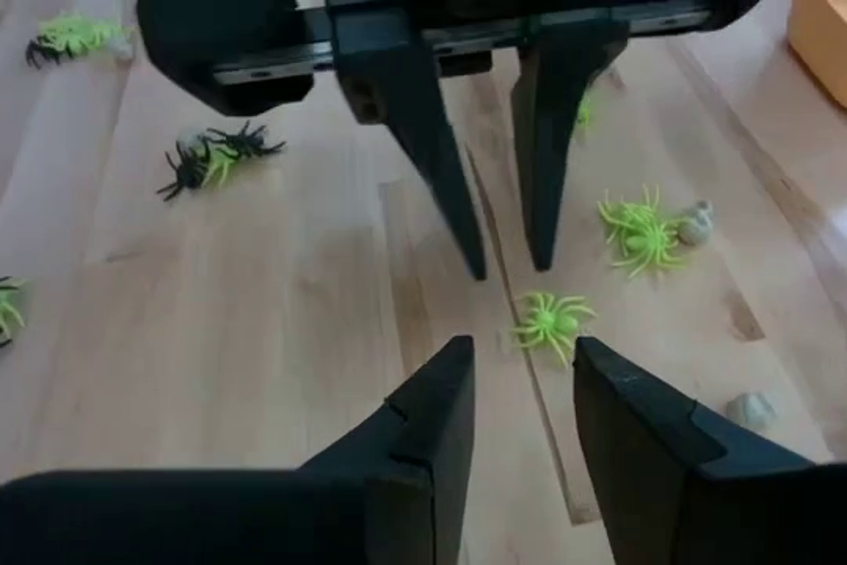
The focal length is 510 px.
<question>What's the lateral misalignment of the dark spider seen at (192, 170) relative to the jaws in cm? No need to be exact. Tell me briefly.</question>
<answer>Approximately 15 centimeters left.</answer>
<question>Along the hand's own axes, what displacement gets it to the black spider seen at (38, 49) in cm? No need to be exact. Tell me briefly.</question>
<answer>Move 27 centimeters left, 8 centimeters up and 23 centimeters forward.</answer>
<question>How far must you still advance to be level with the dark spider seen at (192, 170) in cm? No need to be exact. Tell me briefly.</question>
<answer>The dark spider seen at (192, 170) is 14 centimeters ahead.</answer>
<question>Along the approach direction, how far must the gripper still advance to reach the small yellow-green spider seen at (549, 324) in cm? No need to be exact. Tell me briefly.</question>
<answer>About 7 centimeters, forward only.</answer>
